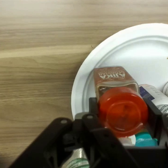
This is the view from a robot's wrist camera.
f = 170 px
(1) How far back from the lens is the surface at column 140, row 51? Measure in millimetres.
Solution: The camera is 248mm from the surface at column 140, row 51.
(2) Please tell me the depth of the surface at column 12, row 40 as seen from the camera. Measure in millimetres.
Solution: Depth: 244mm.
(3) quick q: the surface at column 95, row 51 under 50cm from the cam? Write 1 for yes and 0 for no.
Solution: 1
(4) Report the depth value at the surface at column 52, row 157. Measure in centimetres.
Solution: It's about 9.5cm away.
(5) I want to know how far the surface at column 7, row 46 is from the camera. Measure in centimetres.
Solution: The surface at column 7, row 46 sits about 24.6cm away.
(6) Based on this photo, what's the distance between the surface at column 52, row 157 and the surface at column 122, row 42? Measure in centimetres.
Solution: Somewhere around 17.6cm.
